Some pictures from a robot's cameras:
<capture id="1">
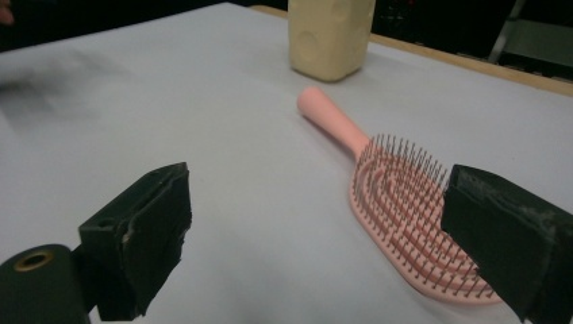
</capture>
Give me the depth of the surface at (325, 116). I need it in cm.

26.6

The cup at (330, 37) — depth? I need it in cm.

31.8

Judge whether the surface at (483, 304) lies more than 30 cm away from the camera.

No

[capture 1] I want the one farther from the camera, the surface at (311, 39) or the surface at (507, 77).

surface at (507, 77)

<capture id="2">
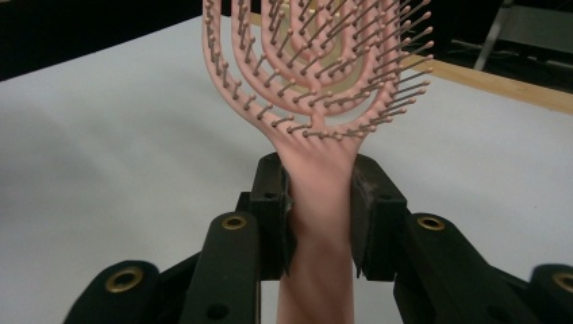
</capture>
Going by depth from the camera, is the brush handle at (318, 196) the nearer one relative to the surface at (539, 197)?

Yes

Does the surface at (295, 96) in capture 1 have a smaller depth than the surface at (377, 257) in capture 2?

No

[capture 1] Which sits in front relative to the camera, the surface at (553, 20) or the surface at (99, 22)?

surface at (99, 22)

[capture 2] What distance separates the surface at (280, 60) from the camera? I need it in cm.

7.8

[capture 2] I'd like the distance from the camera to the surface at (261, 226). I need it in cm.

7.5

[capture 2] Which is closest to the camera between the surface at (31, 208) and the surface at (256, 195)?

surface at (256, 195)

